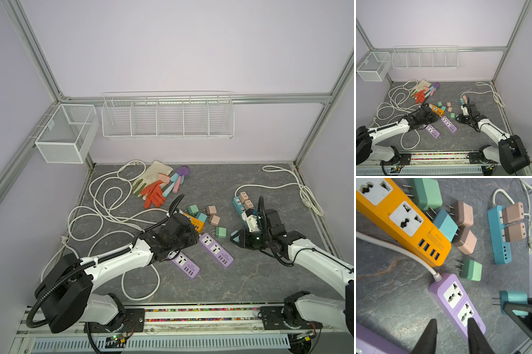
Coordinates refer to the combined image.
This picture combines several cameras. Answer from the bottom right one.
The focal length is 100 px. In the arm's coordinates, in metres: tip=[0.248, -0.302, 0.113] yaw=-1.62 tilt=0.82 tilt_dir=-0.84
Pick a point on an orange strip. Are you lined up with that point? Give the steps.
Orange strip: pixel (391, 217)
Going straight down, the gripper lands at: (413, 302)
Offset right in the picture ≈ -0.042 m
Offset up in the picture ≈ 0.112 m
Picture right, in the arm's axes = (cos(yaw), sin(yaw)) = (cos(-1.62), sin(-1.62)) = (-0.049, -0.999)
Picture up, in the arm's axes = (-sin(yaw), cos(yaw)) = (0.999, -0.049)
Move = offset right × picture right + offset up × picture up = -0.042 × (-0.049, -0.999) + 0.112 × (0.999, -0.049) = (0.114, 0.036) m
Goal = tip + move = (0.248, -0.302) + (0.114, 0.036) = (0.362, -0.266) m
Length of the move = √(0.114² + 0.036²) = 0.120 m
Lined up (within 0.02 m)? 0.120 ≥ 0.02, so no
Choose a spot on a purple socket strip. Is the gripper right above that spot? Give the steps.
Purple socket strip: pixel (454, 296)
Going straight down, the gripper lands at: (413, 302)
Offset right in the picture ≈ 0.063 m
Offset up in the picture ≈ 0.007 m
Picture right, in the arm's axes = (cos(yaw), sin(yaw)) = (cos(-1.62), sin(-1.62)) = (-0.049, -0.999)
Picture up, in the arm's axes = (-sin(yaw), cos(yaw)) = (0.999, -0.049)
Move = offset right × picture right + offset up × picture up = 0.063 × (-0.049, -0.999) + 0.007 × (0.999, -0.049) = (0.004, -0.063) m
Goal = tip + move = (0.248, -0.302) + (0.004, -0.063) = (0.252, -0.365) m
Length of the move = √(0.004² + (-0.063)²) = 0.063 m
Lined up (within 0.02 m)? 0.063 ≥ 0.02, so no
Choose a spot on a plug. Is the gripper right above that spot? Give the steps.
Plug: pixel (513, 297)
Going straight down, the gripper lands at: (413, 302)
Offset right in the picture ≈ 0.155 m
Offset up in the picture ≈ 0.004 m
Picture right, in the arm's axes = (cos(yaw), sin(yaw)) = (cos(-1.62), sin(-1.62)) = (-0.049, -0.999)
Picture up, in the arm's axes = (-sin(yaw), cos(yaw)) = (0.999, -0.049)
Move = offset right × picture right + offset up × picture up = 0.155 × (-0.049, -0.999) + 0.004 × (0.999, -0.049) = (-0.004, -0.155) m
Goal = tip + move = (0.248, -0.302) + (-0.004, -0.155) = (0.244, -0.457) m
Length of the move = √((-0.004)² + (-0.155)²) = 0.155 m
Lined up (within 0.02 m)? 0.155 ≥ 0.02, so no
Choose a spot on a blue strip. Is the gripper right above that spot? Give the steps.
Blue strip: pixel (499, 240)
Going straight down, the gripper lands at: (413, 302)
Offset right in the picture ≈ 0.234 m
Offset up in the picture ≈ 0.137 m
Picture right, in the arm's axes = (cos(yaw), sin(yaw)) = (cos(-1.62), sin(-1.62)) = (-0.049, -0.999)
Picture up, in the arm's axes = (-sin(yaw), cos(yaw)) = (0.999, -0.049)
Move = offset right × picture right + offset up × picture up = 0.234 × (-0.049, -0.999) + 0.137 × (0.999, -0.049) = (0.125, -0.240) m
Goal = tip + move = (0.248, -0.302) + (0.125, -0.240) = (0.373, -0.542) m
Length of the move = √(0.125² + (-0.240)²) = 0.271 m
Lined up (within 0.02 m)? 0.271 ≥ 0.02, so no
